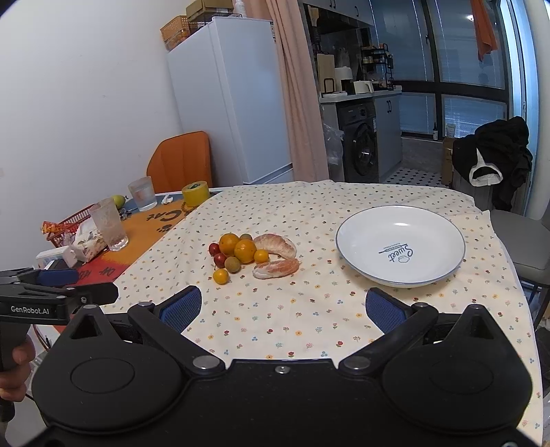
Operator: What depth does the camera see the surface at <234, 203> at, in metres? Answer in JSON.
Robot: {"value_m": 0.672}
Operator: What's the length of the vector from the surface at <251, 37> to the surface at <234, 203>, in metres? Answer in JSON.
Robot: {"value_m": 0.943}
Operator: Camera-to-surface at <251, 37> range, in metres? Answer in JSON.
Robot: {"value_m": 1.013}
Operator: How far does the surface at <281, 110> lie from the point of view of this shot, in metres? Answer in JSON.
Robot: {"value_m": 1.272}
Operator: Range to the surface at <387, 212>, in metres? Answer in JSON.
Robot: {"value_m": 0.440}
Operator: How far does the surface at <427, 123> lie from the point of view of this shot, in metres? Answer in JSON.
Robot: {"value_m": 2.337}
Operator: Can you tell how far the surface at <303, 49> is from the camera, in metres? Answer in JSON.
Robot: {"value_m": 1.175}
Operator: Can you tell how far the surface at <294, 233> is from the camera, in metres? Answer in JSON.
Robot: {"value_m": 0.488}
